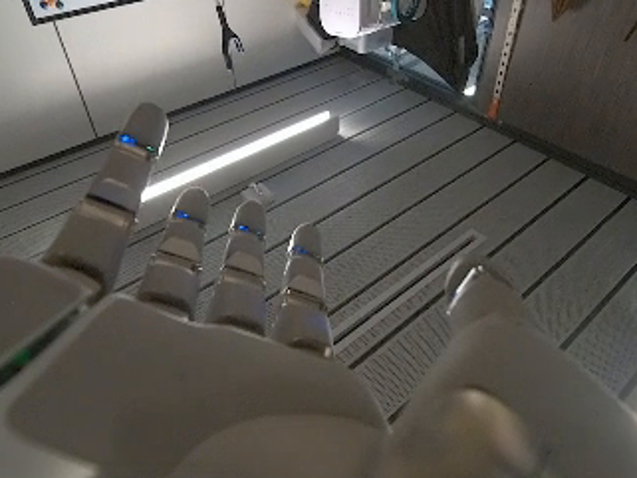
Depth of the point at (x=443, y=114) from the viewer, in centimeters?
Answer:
252.7 cm
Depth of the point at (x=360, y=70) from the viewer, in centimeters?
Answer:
292.8 cm
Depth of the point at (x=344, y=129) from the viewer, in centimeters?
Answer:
244.3 cm
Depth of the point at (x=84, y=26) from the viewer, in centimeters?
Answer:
213.2 cm
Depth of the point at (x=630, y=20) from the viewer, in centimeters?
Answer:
170.7 cm
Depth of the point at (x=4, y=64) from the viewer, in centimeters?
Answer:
202.3 cm
